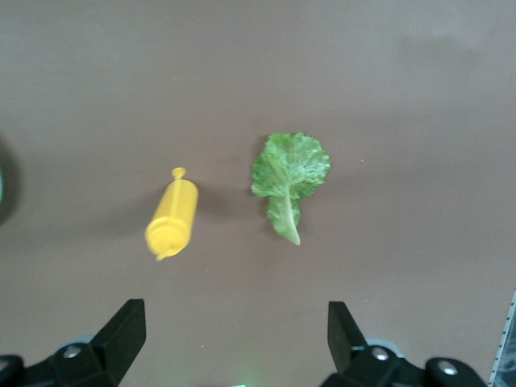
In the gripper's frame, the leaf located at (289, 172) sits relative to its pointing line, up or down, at 5.7 cm up.
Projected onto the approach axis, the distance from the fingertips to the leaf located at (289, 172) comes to 31.1 cm.
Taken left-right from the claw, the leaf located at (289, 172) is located 5.7 cm right.
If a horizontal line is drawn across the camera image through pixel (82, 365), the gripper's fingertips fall above it.
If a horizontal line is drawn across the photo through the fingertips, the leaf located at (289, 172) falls above it.
